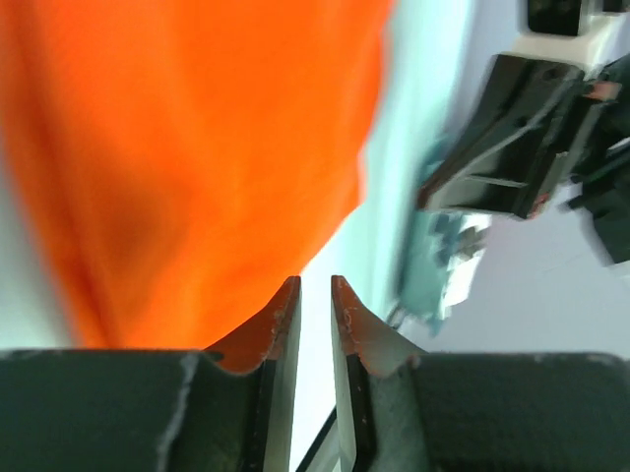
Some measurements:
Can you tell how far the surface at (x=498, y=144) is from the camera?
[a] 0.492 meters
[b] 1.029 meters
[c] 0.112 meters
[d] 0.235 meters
[d] 0.235 meters

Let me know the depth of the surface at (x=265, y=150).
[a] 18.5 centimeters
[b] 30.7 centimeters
[a] 18.5 centimeters

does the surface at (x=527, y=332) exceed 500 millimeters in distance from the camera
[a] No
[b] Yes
[b] Yes

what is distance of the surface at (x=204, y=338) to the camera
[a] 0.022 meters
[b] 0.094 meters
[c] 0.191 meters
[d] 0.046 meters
[c] 0.191 meters

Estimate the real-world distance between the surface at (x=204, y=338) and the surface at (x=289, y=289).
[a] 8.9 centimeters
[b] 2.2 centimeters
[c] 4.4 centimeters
[a] 8.9 centimeters

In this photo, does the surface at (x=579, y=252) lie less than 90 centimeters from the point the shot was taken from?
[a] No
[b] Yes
[b] Yes

